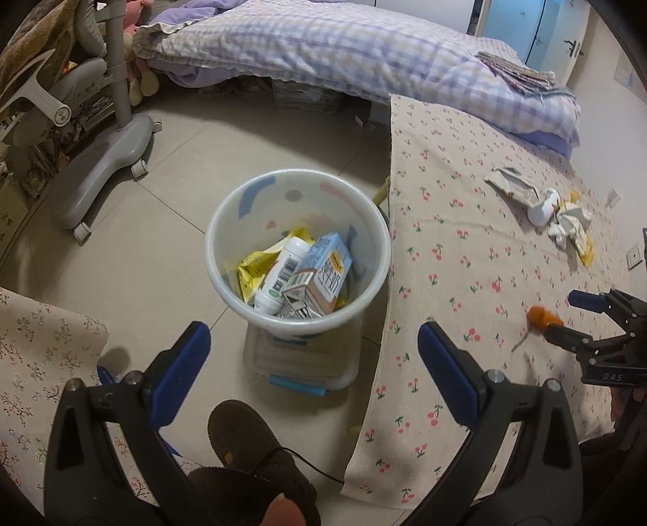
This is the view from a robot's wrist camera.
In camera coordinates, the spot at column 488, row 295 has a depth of 200 millimeters.
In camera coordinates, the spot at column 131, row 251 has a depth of 564 millimeters.
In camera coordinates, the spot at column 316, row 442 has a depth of 384 millimeters.
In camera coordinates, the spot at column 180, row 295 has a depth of 518 millimeters.
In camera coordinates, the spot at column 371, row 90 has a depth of 490 millimeters.
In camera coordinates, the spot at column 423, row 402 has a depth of 161 millimeters.
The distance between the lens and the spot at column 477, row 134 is 340 millimeters.
